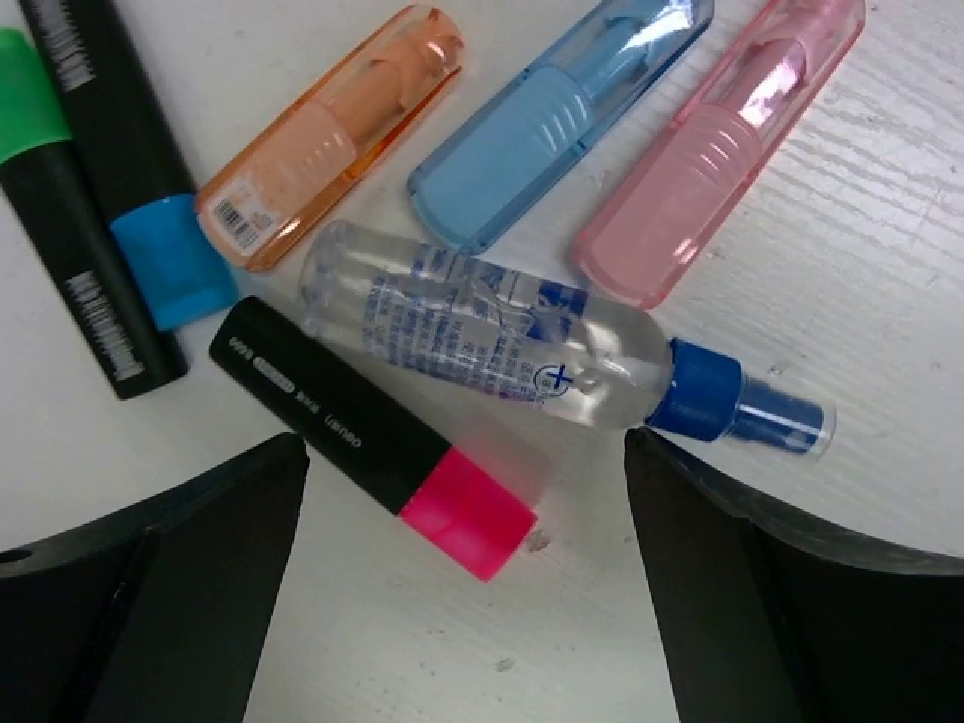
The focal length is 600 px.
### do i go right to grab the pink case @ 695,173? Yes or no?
yes

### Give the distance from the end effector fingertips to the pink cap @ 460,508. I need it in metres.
Roughly 0.028 metres.

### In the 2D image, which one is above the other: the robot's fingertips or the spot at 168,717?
The robot's fingertips.

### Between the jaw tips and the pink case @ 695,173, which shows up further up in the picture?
The pink case @ 695,173.

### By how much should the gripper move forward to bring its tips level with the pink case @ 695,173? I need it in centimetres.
Approx. 4.2 centimetres.

